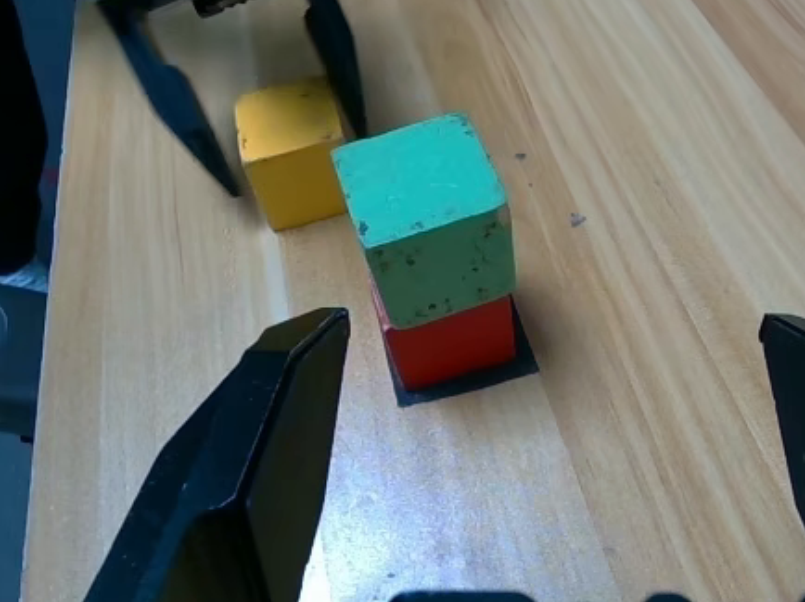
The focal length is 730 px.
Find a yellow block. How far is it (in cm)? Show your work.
Location: (288, 125)
Edges: (280, 87), (308, 222)
Span in the image = √((308 - 280)² + (222 - 87)²) = 138 px
True span ≈ 5.4 cm
Distance from the camera = focal length × true span / span in the image = 730 × 5.4 / 138 = 28.6 cm
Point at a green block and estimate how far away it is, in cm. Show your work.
Location: (423, 191)
Edges: (403, 128), (461, 309)
Span in the image = √((461 - 403)² + (309 - 128)²) = 190 px
True span ≈ 5.6 cm
Distance from the camera = focal length × true span / span in the image = 730 × 5.6 / 190 = 21.5 cm
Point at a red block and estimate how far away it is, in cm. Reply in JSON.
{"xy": [453, 347], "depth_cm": 23.6}
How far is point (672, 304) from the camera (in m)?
0.260
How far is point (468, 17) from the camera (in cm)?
37.1
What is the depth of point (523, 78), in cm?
34.1
